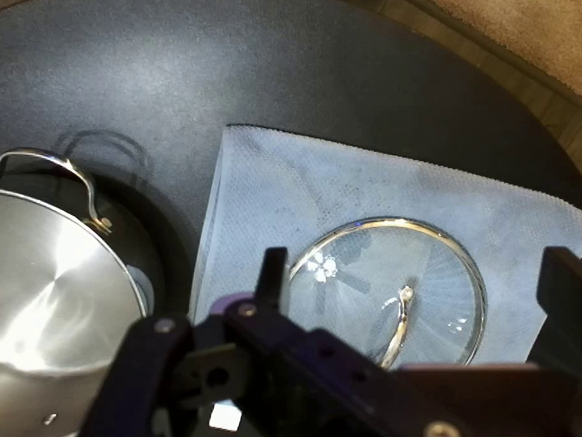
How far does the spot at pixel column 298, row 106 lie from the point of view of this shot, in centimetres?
Roughly 48.0 centimetres.
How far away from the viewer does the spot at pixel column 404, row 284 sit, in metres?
Roughly 0.531 metres.
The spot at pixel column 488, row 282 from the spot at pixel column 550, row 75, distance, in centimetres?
Roughly 96.3 centimetres.
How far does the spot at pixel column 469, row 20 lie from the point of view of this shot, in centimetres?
Roughly 118.3 centimetres.
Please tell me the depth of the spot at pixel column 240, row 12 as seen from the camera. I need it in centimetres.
Roughly 45.6 centimetres.
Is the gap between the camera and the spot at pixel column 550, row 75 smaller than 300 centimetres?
Yes.
